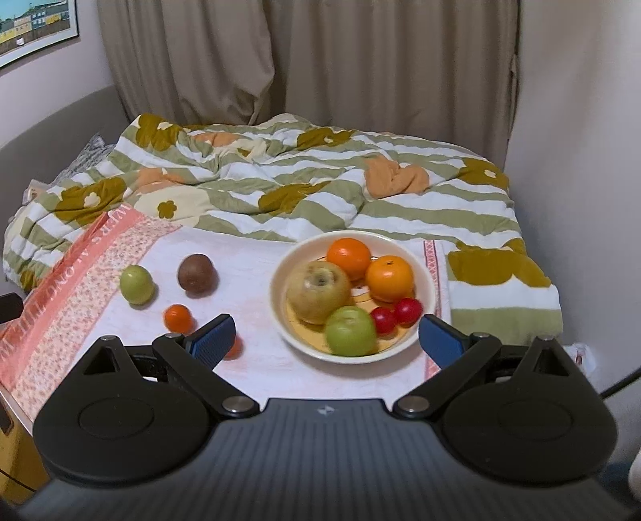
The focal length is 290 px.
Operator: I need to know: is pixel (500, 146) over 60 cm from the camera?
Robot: Yes.
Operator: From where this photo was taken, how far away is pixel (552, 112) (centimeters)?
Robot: About 70.4 cm.
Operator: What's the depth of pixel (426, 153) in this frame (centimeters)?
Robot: About 109.3 cm.
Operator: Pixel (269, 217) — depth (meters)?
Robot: About 0.830 m.
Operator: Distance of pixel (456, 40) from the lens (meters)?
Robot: About 0.990 m.
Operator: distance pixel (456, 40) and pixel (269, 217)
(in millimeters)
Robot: About 1117 mm.
